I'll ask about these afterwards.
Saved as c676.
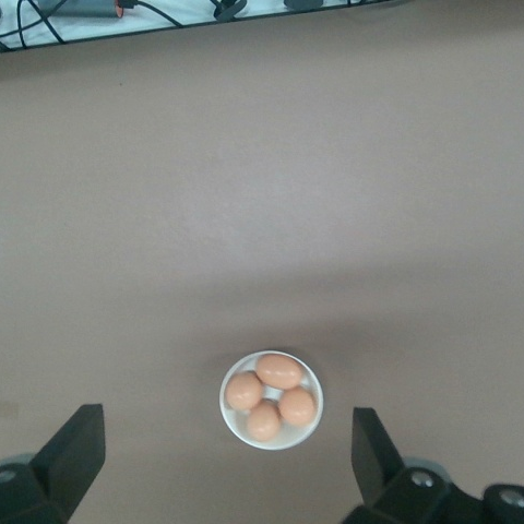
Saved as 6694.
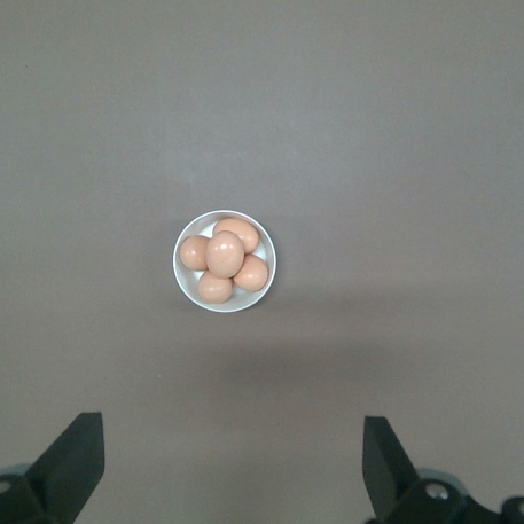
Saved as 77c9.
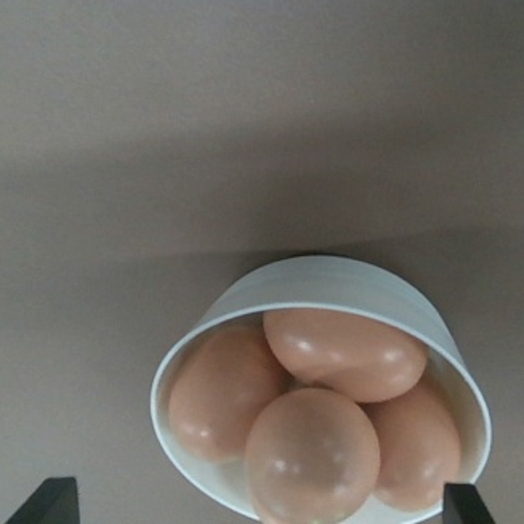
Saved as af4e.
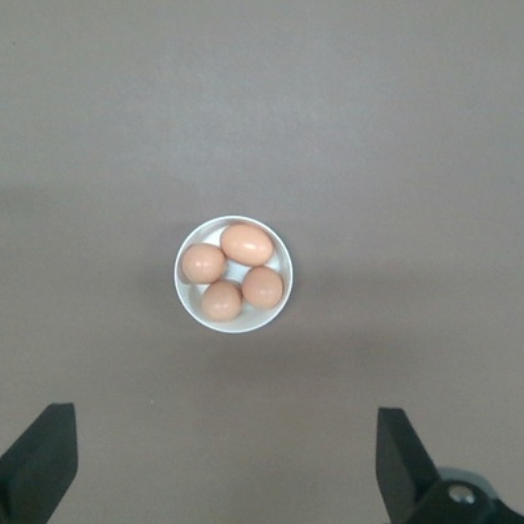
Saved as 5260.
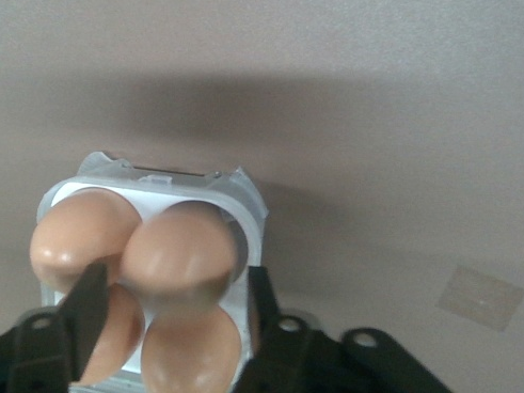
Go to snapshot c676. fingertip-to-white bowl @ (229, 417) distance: 14.3 inches
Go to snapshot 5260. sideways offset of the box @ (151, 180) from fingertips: 0.5 inches left
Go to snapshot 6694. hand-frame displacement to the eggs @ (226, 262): 1.2 inches left, 0.9 inches up and 13.6 inches forward
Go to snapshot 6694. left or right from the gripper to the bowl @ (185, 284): Left
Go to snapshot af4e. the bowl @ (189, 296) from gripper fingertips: 14.6 inches
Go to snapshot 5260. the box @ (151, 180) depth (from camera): 7.2 inches
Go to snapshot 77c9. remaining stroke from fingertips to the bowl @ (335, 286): 1.6 inches
